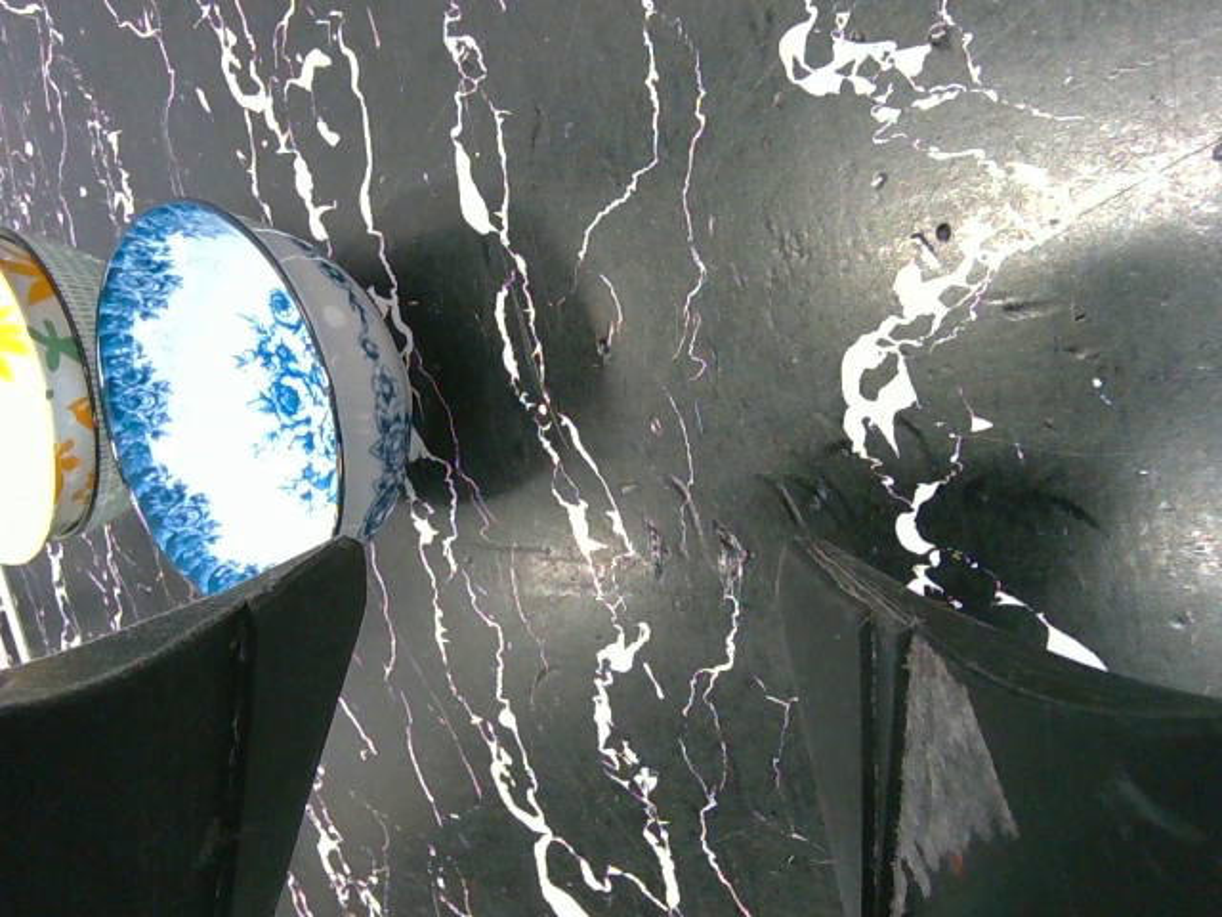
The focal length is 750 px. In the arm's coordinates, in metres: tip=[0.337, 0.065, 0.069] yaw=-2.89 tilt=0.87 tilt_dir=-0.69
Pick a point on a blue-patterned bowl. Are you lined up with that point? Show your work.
Blue-patterned bowl: at (256, 415)
Spot straight below the gripper: (697, 493)
Offset right in the image ~ -0.160 m
Offset up in the image ~ 0.009 m
Image right, in the arm's axes = (cos(yaw), sin(yaw)) = (cos(-2.89), sin(-2.89)) = (-0.969, -0.249)
Image up, in the arm's axes = (-sin(yaw), cos(yaw)) = (0.249, -0.969)
Move = offset right * image right + offset up * image up = -0.160 * (-0.969, -0.249) + 0.009 * (0.249, -0.969) = (0.157, 0.031) m
Goal = tip + move = (0.337, 0.065) + (0.157, 0.031) = (0.494, 0.096) m
Distance to move = sqrt(0.157**2 + 0.031**2) = 0.160 m
Lined up (within 0.02 m)? 0.160 >= 0.02, so no
